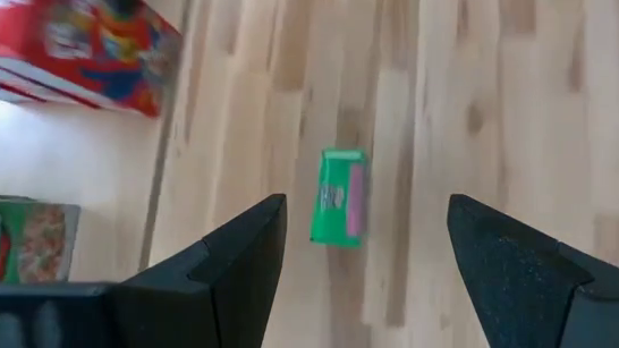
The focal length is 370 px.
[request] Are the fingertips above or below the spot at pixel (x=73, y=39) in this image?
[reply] below
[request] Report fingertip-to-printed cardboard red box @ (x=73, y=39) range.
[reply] approx. 7.9 in
